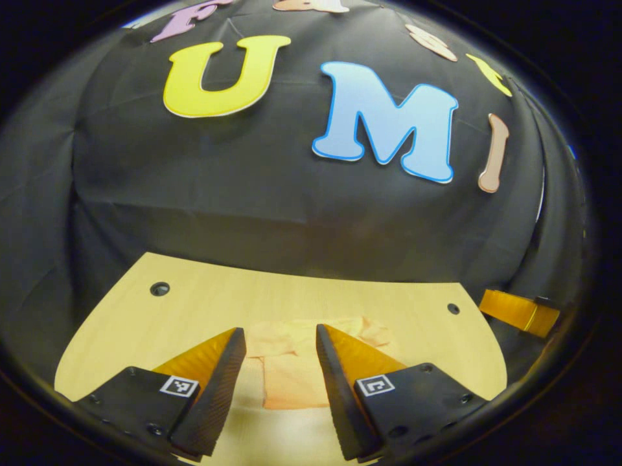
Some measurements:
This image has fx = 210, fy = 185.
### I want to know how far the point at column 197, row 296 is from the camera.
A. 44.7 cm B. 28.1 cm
A. 44.7 cm

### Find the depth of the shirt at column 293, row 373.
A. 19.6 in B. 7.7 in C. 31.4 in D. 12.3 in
D. 12.3 in

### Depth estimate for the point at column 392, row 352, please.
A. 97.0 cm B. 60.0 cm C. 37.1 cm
C. 37.1 cm

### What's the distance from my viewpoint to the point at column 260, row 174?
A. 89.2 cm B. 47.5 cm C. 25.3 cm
B. 47.5 cm

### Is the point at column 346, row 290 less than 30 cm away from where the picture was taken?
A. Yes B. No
B. No

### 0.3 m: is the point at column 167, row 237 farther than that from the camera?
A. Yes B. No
A. Yes

